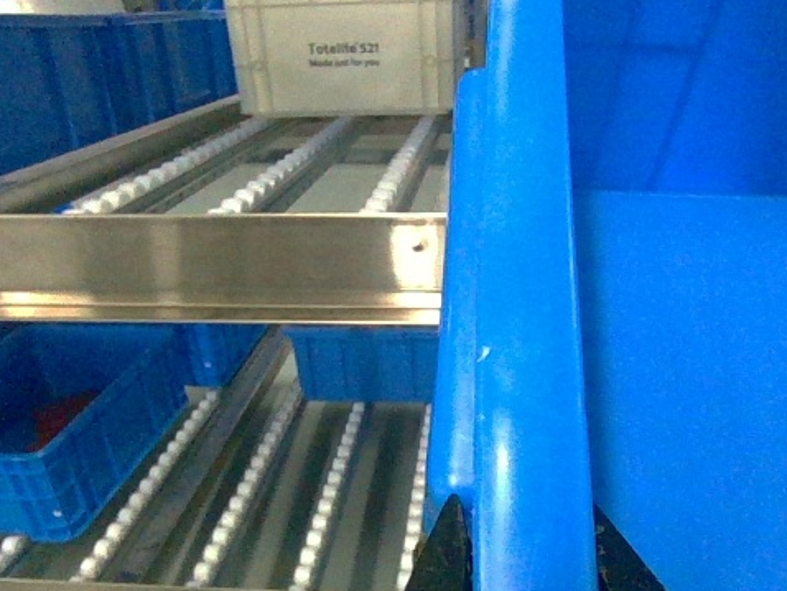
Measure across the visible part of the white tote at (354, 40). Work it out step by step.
True size ≈ 40.6 cm
Opposite edges: (231, 42), (465, 39)
Apparent size = √((465 − 231)² + (42 − 39)²) = 234 px
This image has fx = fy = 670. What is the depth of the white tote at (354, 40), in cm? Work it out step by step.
Distance from the camera = focal length × true size ÷ apparent size = 670 × 40.6 ÷ 234 = 116.2 cm
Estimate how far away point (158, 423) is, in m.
1.22
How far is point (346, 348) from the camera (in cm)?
129.3
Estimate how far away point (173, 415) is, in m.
1.27
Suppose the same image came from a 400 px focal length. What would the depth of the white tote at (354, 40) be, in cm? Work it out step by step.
Distance from the camera = focal length × true size ÷ apparent size = 400 × 40.6 ÷ 234 = 69.4 cm
